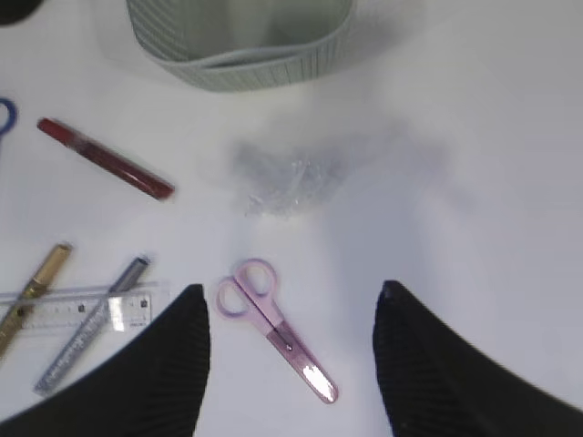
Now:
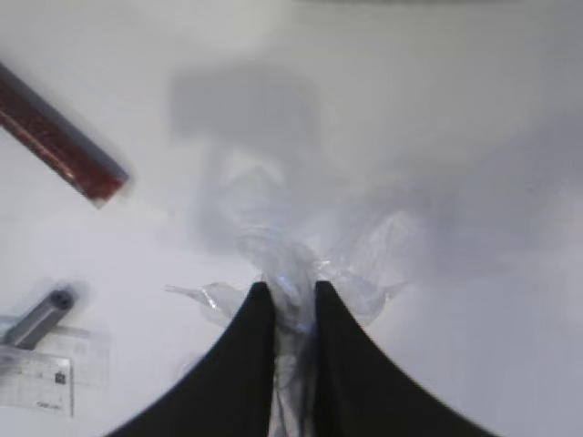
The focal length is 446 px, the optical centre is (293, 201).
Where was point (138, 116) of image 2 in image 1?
[177, 156]
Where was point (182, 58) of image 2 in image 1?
[196, 126]
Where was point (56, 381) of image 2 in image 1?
[141, 306]
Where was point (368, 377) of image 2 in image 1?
on the gripper
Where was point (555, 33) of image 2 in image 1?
[350, 85]
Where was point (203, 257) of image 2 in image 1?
[216, 220]
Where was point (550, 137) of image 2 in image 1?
[362, 125]
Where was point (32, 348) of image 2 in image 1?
[127, 290]
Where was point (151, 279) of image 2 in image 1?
[190, 239]
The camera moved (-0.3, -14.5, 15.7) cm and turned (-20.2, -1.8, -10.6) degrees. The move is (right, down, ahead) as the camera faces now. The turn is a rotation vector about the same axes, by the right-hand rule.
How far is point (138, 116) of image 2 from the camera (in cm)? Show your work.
In image 1: (177, 156)
Lens distortion: small
With the camera's turn undone = (177, 156) rotated by (20.2, 1.8, 10.6) degrees = (206, -37)
Disparity in y = -37 − 116 = -153 px
Pixels from centre = -37 − 201 = -238 px
Depth = (focal length × move down − pixels from centre × move ahead) ÷ disparity = (446 × (-14.5) − (-238) × 15.7) ÷ (-153) = (-6467 − (-3736.6)) ÷ (-153) = -2730.4 ÷ (-153) = 17.8 cm
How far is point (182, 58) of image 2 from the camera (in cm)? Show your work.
In image 1: (196, 126)
Lens distortion: small
With the camera's turn undone = (196, 126) rotated by (20.2, 1.8, 10.6) degrees = (231, -71)
Disparity in y = -71 − 58 = -129 px
Pixels from centre = -71 − 201 = -272 px
Depth = (focal length × move down − pixels from centre × move ahead) ÷ disparity = (446 × (-14.5) − (-272) × 15.7) ÷ (-129) = (-6467 − (-4270.4)) ÷ (-129) = -2196.6 ÷ (-129) = 17.0 cm
